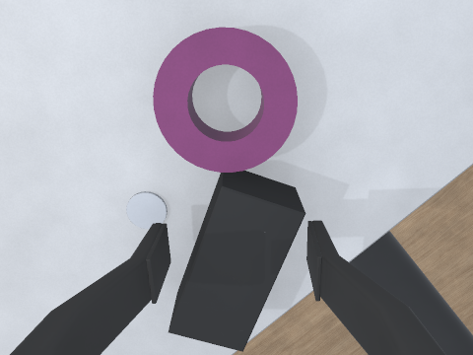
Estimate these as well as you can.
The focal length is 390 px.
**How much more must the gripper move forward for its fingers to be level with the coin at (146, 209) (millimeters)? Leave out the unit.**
17

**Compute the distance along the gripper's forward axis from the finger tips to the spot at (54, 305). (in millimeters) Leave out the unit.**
15

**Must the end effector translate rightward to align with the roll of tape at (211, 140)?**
No.

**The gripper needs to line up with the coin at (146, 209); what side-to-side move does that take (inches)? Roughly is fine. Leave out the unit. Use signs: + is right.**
-2

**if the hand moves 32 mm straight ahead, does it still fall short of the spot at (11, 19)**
No.

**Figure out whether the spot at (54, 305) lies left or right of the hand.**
left

